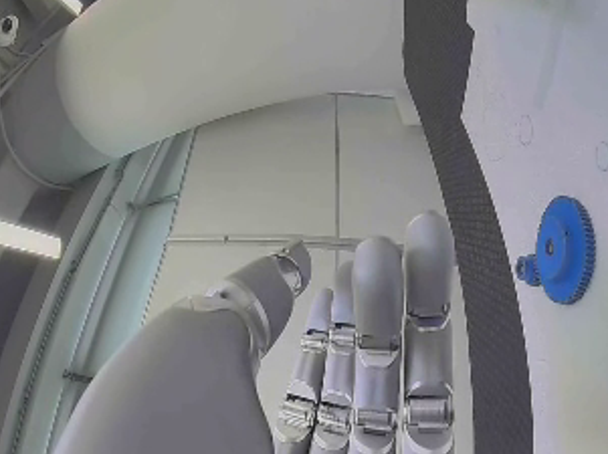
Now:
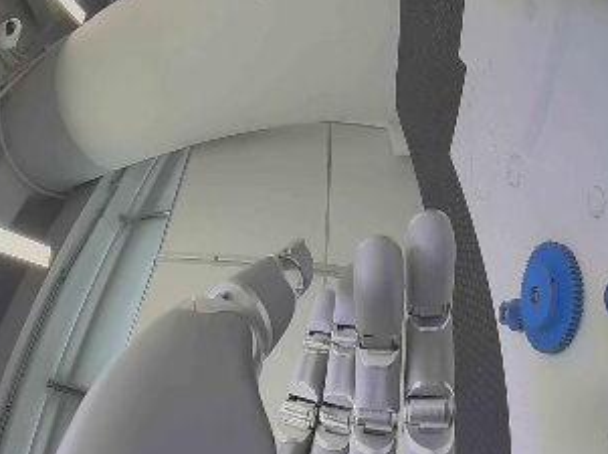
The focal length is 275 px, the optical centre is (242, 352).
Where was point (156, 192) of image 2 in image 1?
[162, 176]
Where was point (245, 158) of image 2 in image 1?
[251, 136]
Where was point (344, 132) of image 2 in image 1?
[351, 103]
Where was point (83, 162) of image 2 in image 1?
[88, 152]
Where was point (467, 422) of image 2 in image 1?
[486, 381]
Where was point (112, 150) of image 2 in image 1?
[116, 138]
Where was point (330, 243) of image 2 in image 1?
[340, 218]
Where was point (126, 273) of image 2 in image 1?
[137, 259]
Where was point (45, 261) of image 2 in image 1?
[56, 253]
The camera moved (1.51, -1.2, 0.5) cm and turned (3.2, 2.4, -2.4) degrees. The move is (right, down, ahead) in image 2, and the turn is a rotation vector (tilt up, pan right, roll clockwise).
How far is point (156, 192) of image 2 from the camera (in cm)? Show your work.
Match in image 1: (162, 176)
Lens distortion: too large to triangulate
Depth ≈ 173.3 cm
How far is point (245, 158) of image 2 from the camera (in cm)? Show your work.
Match in image 1: (251, 136)
Lens distortion: too large to triangulate
Depth ≈ 144.6 cm
